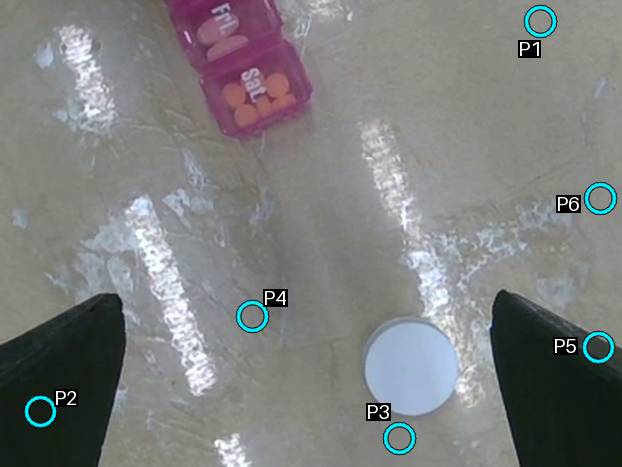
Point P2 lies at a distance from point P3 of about 19 cm.
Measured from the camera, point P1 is 26 cm away.
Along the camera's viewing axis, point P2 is 10 cm out.
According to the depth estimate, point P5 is 11 cm from the camera.
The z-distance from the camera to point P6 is 27 cm.
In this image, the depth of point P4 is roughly 27 cm.
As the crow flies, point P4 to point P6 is 16 cm.
